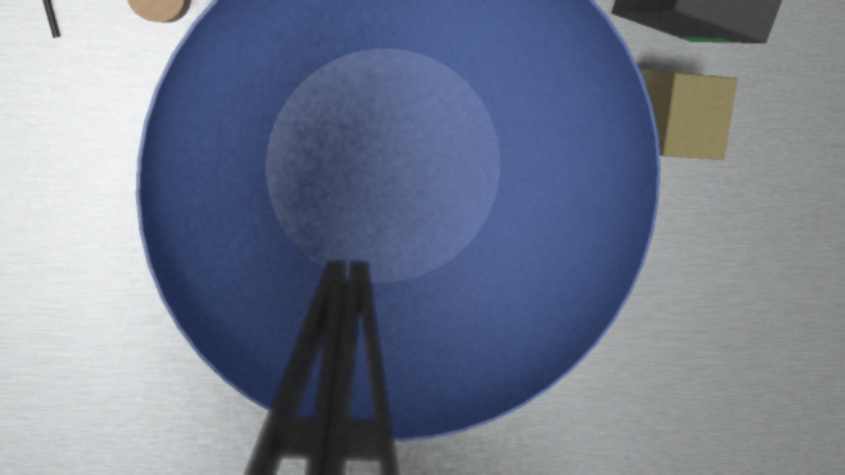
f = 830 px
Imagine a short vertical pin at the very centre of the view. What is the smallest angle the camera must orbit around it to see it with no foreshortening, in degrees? roughly 73 deg
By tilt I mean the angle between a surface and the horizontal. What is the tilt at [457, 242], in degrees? roughly 0 deg
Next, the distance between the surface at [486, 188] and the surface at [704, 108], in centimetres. roughly 10.4 cm
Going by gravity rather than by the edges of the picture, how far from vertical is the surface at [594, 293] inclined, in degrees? roughly 13 deg
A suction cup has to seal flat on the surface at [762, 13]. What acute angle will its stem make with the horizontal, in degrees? roughly 90 deg
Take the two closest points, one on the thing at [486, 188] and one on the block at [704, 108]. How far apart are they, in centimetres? roughly 2.1 cm
